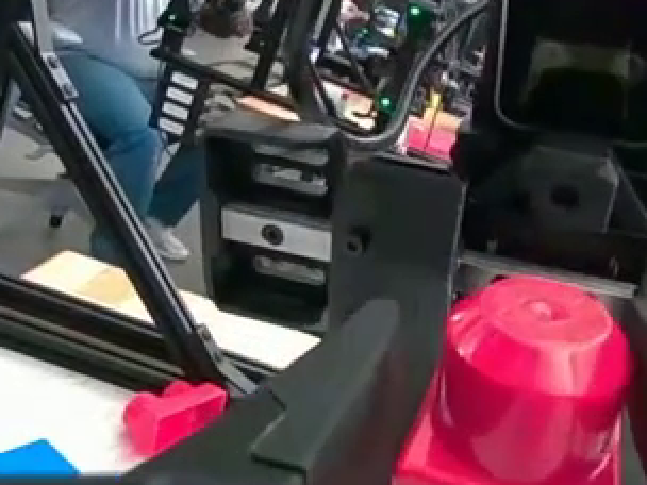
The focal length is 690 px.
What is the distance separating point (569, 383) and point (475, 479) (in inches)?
0.67

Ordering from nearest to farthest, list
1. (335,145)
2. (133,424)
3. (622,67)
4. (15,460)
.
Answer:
(622,67), (335,145), (15,460), (133,424)

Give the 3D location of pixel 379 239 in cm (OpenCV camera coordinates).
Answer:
(1.2, -0.1, 14.6)

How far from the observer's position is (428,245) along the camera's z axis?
14.2 cm

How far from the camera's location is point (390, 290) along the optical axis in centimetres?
14.5

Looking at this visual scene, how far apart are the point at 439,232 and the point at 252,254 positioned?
6.0 centimetres

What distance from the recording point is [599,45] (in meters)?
0.142

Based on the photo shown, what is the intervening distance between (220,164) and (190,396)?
401mm

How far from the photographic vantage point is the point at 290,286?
187mm

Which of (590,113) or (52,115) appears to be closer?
(590,113)

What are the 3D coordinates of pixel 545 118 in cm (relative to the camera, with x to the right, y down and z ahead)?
(5.3, -3.0, 15.8)

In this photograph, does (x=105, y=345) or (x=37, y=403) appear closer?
(x=37, y=403)

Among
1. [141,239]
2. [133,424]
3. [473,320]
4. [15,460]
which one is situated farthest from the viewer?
[141,239]

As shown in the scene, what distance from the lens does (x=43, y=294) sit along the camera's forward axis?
24.57 inches

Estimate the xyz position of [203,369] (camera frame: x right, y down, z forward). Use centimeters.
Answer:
(-9.4, 10.3, 59.0)

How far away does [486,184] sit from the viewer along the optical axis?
16.2 centimetres

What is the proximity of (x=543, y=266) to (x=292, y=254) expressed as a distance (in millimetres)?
63

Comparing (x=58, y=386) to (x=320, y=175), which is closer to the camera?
(x=320, y=175)

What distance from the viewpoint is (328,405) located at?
0.073 metres

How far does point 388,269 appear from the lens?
145 millimetres

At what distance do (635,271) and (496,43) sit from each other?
0.061 meters

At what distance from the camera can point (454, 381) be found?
0.088 meters

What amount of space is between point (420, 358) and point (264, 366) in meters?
0.524
